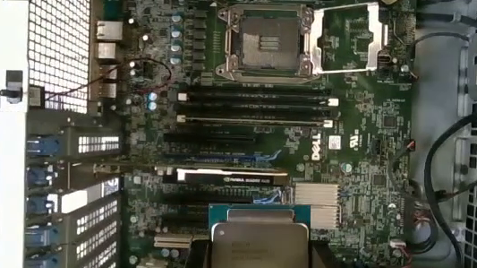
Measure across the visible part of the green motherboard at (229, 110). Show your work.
Physical span ~ 29.1 cm
Opposite edges: (118, 110), (410, 112)
Span in pixels = sqrt((410 - 118)**2 + (112 - 110)**2) = 292 px
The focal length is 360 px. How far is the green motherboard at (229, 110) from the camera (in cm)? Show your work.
Depth = focal length * physical span / span in pixels = 360 * 29.1 / 292 = 35.9 cm
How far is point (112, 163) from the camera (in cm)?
29.6
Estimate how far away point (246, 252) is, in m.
0.157
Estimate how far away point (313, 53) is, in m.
0.340
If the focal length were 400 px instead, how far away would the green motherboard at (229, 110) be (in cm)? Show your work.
Depth = focal length * physical span / span in pixels = 400 * 29.1 / 292 = 39.9 cm
